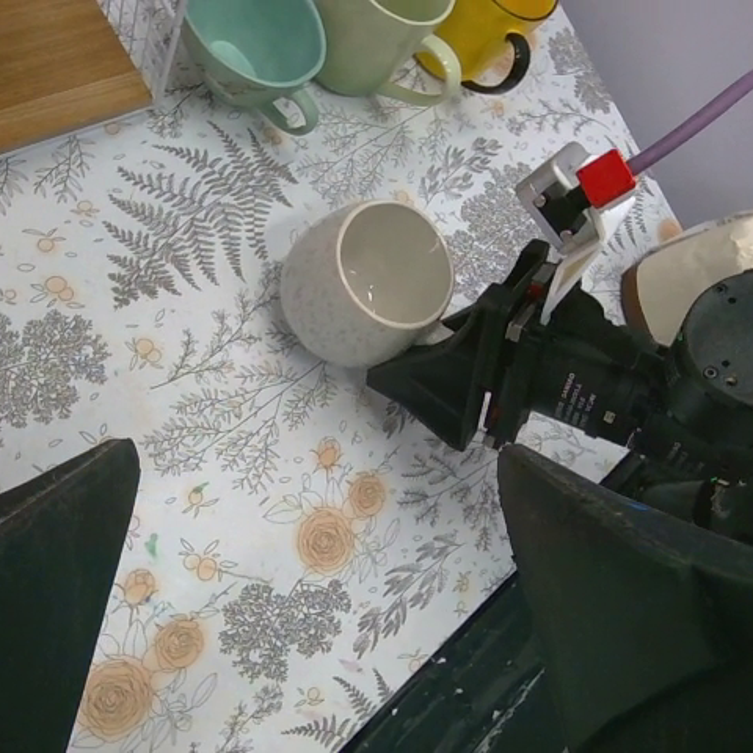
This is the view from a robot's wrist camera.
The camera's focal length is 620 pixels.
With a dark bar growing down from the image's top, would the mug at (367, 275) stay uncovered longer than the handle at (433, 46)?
Yes.
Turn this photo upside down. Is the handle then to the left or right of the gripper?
Left.
